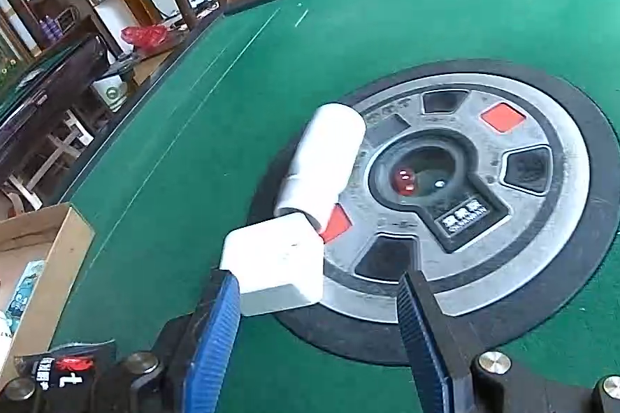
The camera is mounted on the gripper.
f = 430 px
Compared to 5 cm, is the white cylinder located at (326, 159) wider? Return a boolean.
False
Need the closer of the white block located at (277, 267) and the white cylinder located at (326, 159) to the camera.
the white block
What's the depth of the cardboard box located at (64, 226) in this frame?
The depth is 31.6 cm.
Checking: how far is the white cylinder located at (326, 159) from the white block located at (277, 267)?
6.9 cm
